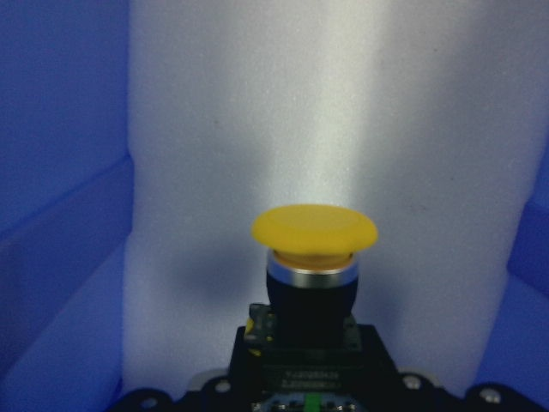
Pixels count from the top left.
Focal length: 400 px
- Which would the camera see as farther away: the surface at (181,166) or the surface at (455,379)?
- the surface at (455,379)
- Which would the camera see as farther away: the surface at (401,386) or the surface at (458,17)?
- the surface at (458,17)
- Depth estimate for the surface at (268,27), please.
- 0.163 m
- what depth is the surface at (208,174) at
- 0.179 m
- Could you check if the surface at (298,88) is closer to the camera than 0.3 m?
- yep
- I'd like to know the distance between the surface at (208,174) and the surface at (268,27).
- 0.067 m
